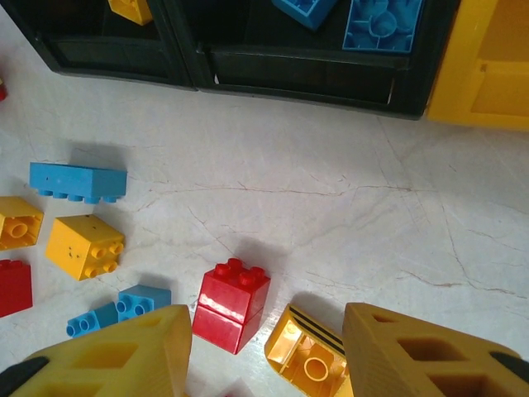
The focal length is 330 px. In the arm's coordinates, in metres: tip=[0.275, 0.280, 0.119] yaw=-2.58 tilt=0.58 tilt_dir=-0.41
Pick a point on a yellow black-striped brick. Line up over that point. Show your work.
Yellow black-striped brick: pixel (304, 358)
Where the gripper would land: (327, 259)
Offset right in the picture ~ -0.010 m
Offset up in the picture ~ -0.054 m
Picture right, in the arm's axes = (cos(yaw), sin(yaw)) = (cos(-2.58), sin(-2.58)) = (-0.846, -0.533)
Picture up, in the arm's axes = (-sin(yaw), cos(yaw)) = (0.533, -0.846)
Move = offset right * picture right + offset up * picture up = -0.010 * (-0.846, -0.533) + (-0.054) * (0.533, -0.846) = (-0.020, 0.051) m
New position = tip + move = (0.275, 0.280) + (-0.020, 0.051) = (0.255, 0.331) m
Distance to move = sqrt((-0.020)**2 + 0.051**2) = 0.055 m
Lined up before moving (within 0.02 m)? 0.055 >= 0.02, so no
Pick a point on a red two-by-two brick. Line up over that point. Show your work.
Red two-by-two brick: pixel (233, 302)
Where the gripper would land: (327, 259)
Offset right in the picture ~ -0.048 m
Offset up in the picture ~ -0.022 m
Picture right, in the arm's axes = (cos(yaw), sin(yaw)) = (cos(-2.58), sin(-2.58)) = (-0.846, -0.533)
Picture up, in the arm's axes = (-sin(yaw), cos(yaw)) = (0.533, -0.846)
Move = offset right * picture right + offset up * picture up = -0.048 * (-0.846, -0.533) + (-0.022) * (0.533, -0.846) = (0.029, 0.044) m
New position = tip + move = (0.275, 0.280) + (0.029, 0.044) = (0.304, 0.324) m
Distance to move = sqrt(0.029**2 + 0.044**2) = 0.053 m
Lined up before moving (within 0.02 m)? 0.053 >= 0.02, so no
